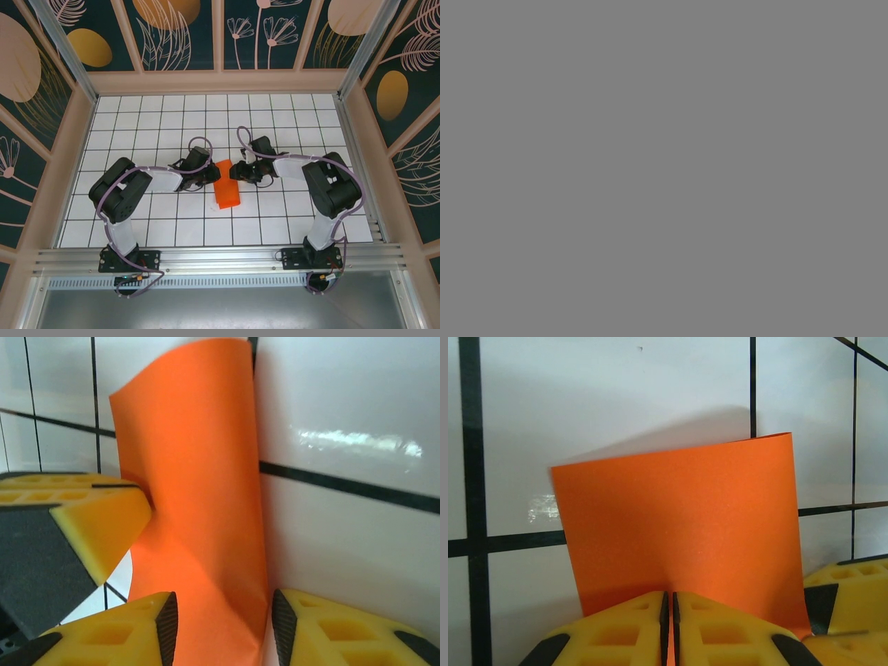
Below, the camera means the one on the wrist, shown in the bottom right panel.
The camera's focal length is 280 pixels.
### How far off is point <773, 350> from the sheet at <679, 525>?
3.7 inches

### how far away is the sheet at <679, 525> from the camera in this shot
3.8 inches

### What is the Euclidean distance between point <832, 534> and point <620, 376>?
5.8 inches

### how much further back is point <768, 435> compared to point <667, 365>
1.3 inches

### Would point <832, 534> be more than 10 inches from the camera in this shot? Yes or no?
no

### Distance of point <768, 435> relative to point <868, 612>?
3.6 inches

